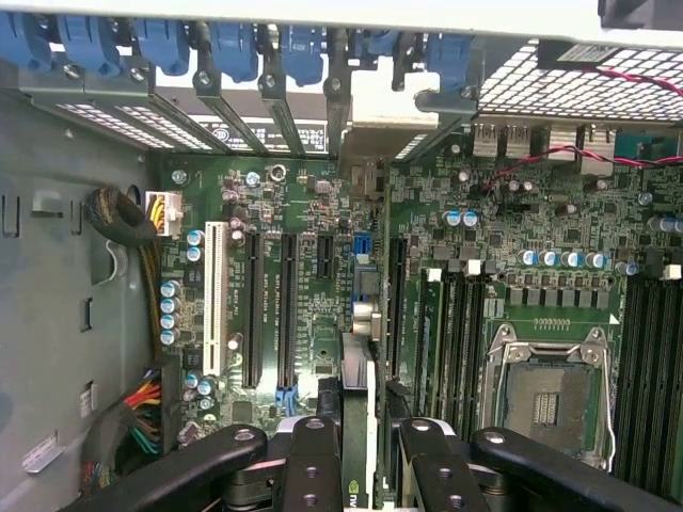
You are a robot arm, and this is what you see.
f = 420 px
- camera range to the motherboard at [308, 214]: 0.241 m.
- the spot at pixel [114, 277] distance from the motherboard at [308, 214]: 0.105 m.
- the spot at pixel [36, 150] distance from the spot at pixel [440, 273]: 0.185 m.
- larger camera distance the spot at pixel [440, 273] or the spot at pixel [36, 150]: The spot at pixel [440, 273].
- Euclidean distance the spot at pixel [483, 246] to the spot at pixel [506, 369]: 0.074 m.
